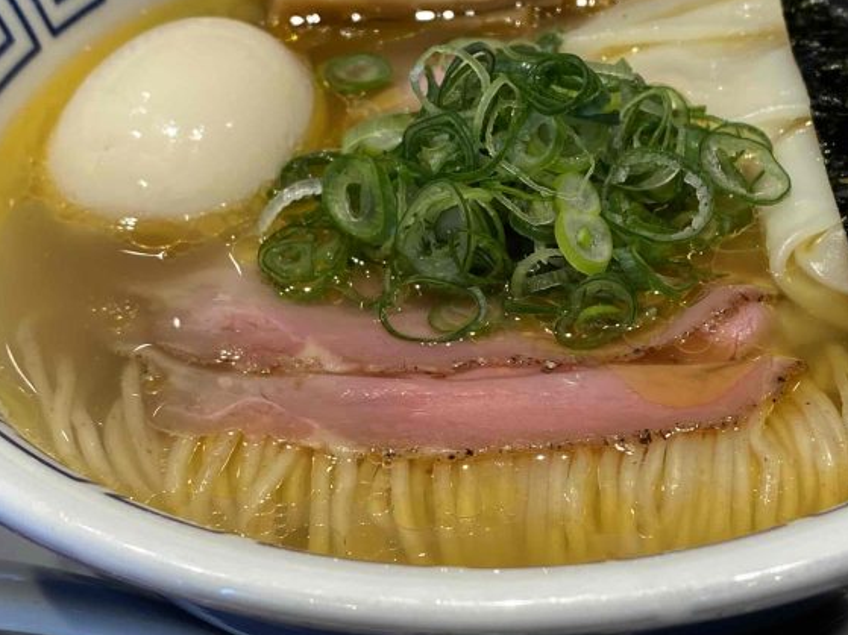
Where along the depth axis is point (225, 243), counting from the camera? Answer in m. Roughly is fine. 0.34 meters
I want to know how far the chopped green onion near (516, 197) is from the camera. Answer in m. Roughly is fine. 0.30 meters
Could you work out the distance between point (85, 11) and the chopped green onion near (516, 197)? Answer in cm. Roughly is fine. 10 centimeters
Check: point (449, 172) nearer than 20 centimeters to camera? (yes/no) no
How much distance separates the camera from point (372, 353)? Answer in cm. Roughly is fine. 31 centimeters
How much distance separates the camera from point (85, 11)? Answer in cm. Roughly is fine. 35 centimeters
